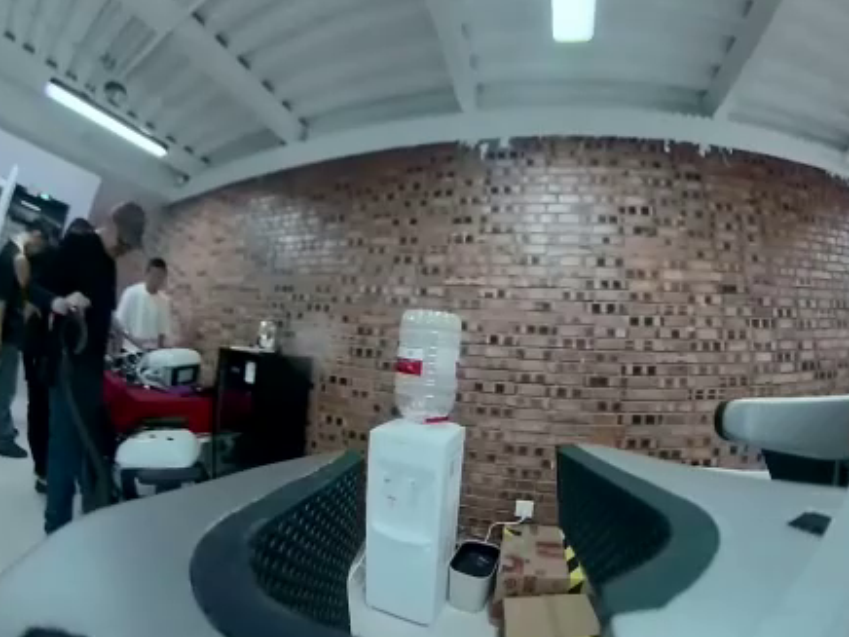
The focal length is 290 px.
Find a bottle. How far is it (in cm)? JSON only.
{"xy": [427, 355], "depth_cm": 108.0}
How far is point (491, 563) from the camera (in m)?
1.115
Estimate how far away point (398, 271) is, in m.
1.682
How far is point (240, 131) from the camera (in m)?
2.120
